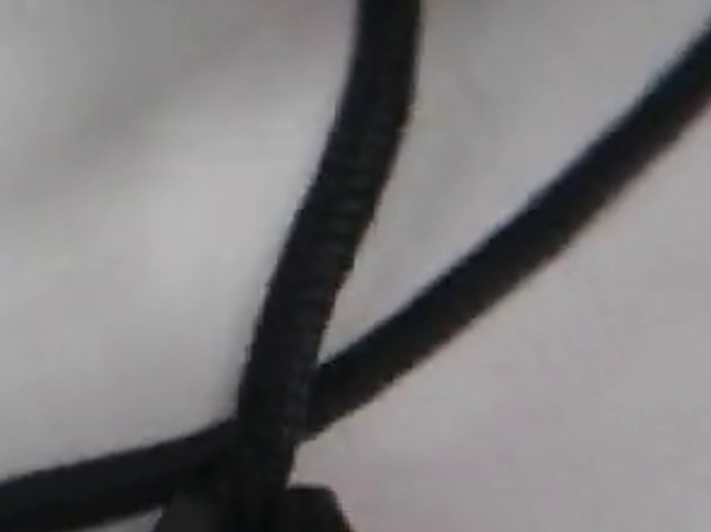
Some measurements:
Query: Depth estimate for point 1,345, please. Report lengths in m. Round it.
Result: 0.12 m
Query: Depth estimate for point 102,162, please. Report lengths in m. Round it.
Result: 0.12 m
Query: Depth estimate for point 95,270, please. Report lengths in m. Round it.
Result: 0.12 m
Query: Depth estimate for point 51,191, please. Report lengths in m. Round it.
Result: 0.12 m
Query: Depth estimate for point 502,316, please. Report lengths in m. Round it.
Result: 0.13 m
